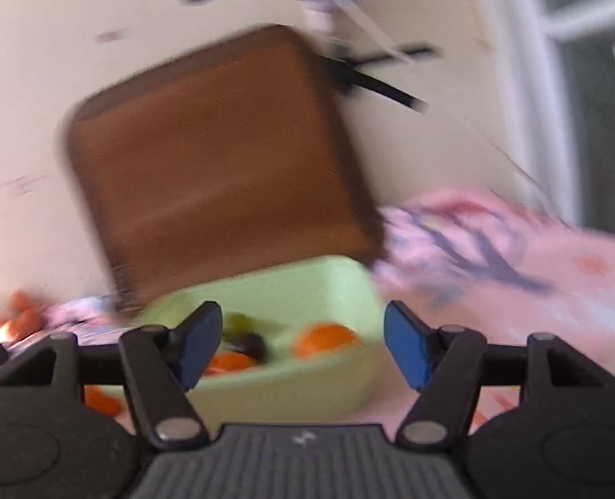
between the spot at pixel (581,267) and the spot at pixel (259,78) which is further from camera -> the spot at pixel (259,78)
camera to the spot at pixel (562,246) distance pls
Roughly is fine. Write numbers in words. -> thirty-six centimetres
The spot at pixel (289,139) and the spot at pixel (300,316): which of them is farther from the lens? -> the spot at pixel (289,139)
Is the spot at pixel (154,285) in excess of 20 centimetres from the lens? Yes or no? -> yes
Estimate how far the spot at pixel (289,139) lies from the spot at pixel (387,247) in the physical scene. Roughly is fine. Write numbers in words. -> eighteen centimetres
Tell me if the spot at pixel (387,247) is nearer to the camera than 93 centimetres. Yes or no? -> yes
